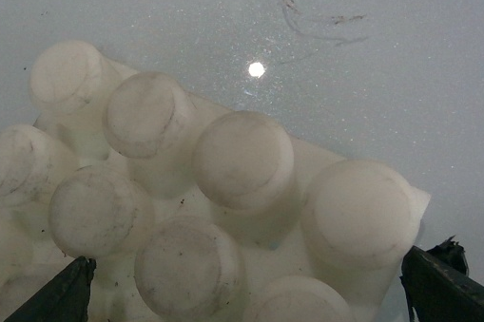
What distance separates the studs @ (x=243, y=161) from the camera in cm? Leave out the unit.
9.8
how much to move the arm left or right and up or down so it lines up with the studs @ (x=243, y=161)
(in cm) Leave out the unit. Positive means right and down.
[+0.4, -2.4]
